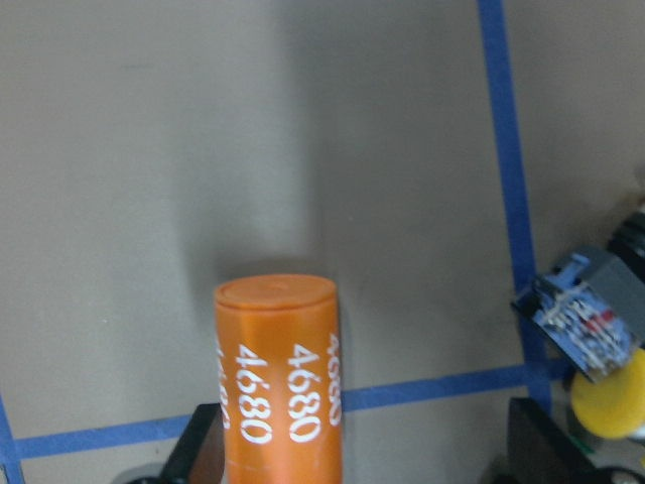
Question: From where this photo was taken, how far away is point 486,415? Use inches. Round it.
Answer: 8

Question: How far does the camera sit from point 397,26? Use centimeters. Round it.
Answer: 19

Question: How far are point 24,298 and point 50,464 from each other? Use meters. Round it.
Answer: 0.08

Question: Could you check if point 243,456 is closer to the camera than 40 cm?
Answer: yes

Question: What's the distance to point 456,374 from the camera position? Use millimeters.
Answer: 208

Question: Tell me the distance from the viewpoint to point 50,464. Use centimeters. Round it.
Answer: 21

